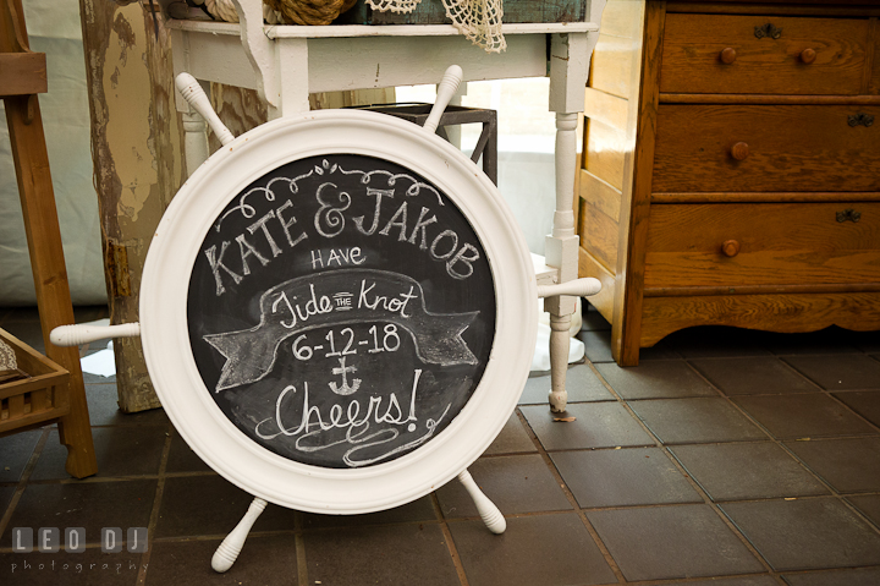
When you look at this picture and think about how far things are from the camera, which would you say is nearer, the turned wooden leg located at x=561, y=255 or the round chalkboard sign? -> The nearer one is the round chalkboard sign.
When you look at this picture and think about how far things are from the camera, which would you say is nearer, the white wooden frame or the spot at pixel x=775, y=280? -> The nearer one is the white wooden frame.
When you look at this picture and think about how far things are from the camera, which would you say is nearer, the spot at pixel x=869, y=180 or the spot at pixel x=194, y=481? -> The nearer one is the spot at pixel x=194, y=481.
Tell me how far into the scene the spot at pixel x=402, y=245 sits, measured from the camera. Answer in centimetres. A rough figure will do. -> It's roughly 189 cm from the lens.
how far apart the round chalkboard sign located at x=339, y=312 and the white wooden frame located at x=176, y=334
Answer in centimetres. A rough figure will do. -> Just about 25 cm.
